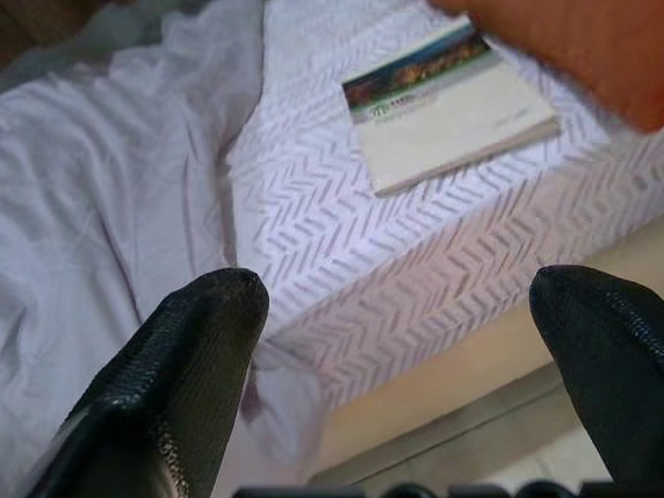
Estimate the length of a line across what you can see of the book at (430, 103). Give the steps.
Real size ≈ 19.5 cm
Edges: (357, 129), (516, 73)
Apparent size = sqrt((516 - 357)^2 + (129 - 73)^2) = 169 px
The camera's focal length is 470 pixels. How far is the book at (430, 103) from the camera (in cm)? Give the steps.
Depth = focal length * real size / apparent size = 470 * 19.5 / 169 = 54.2 cm
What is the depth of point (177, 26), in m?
1.044
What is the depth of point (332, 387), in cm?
52.9
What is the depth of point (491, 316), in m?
0.541
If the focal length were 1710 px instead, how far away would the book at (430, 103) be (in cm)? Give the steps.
Depth = focal length * real size / apparent size = 1710 * 19.5 / 169 = 197.3 cm
